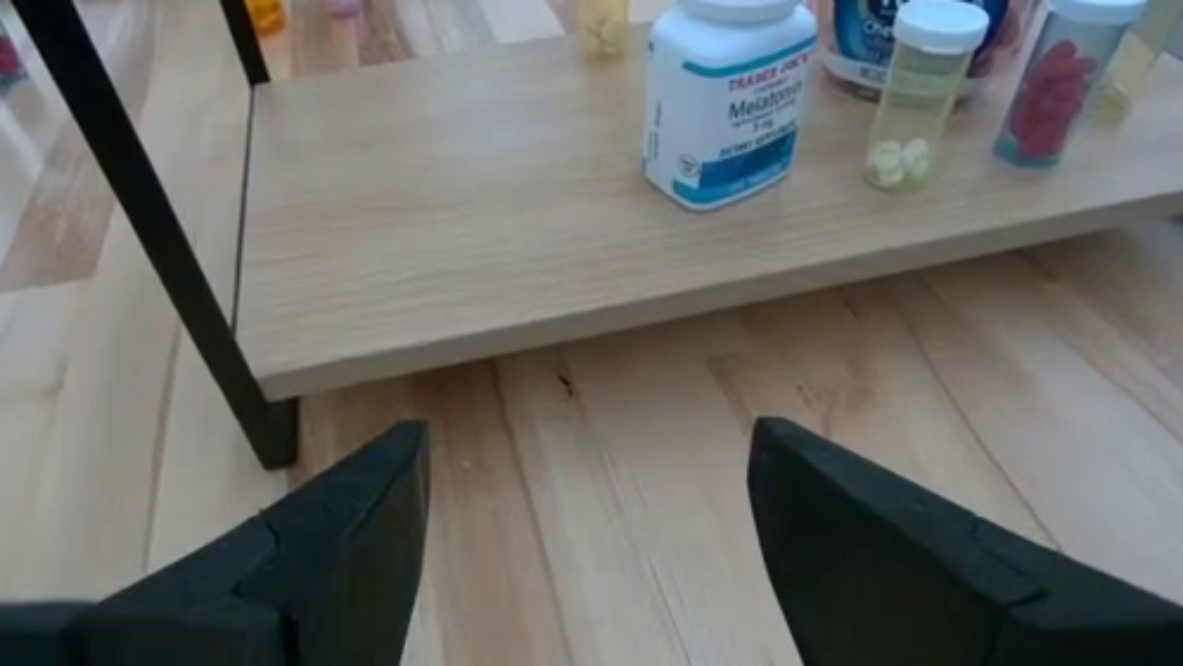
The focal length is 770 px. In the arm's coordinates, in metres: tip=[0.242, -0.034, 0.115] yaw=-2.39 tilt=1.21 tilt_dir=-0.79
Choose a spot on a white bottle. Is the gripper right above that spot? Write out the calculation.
White bottle: pixel (736, 34)
Going straight down, the gripper lands: below the image
Error right in the image ≈ 0.052 m
Error up in the image ≈ 0.165 m
Image right, in the arm's axes = (cos(yaw), sin(yaw)) = (cos(-2.39), sin(-2.39)) = (-0.731, -0.683)
Image up, in the arm's axes = (-sin(yaw), cos(yaw)) = (0.683, -0.731)
Move = error right × image right + error up × image up = 0.052 × (-0.731, -0.683) + 0.165 × (0.683, -0.731) = (0.075, -0.156) m
Target = tip + move = (0.242, -0.034) + (0.075, -0.156) = (0.317, -0.190) m
Distance to move = √(0.075² + (-0.156)²) = 0.173 m
Lined up (within 0.02 m)? 0.173 ≥ 0.02, so no
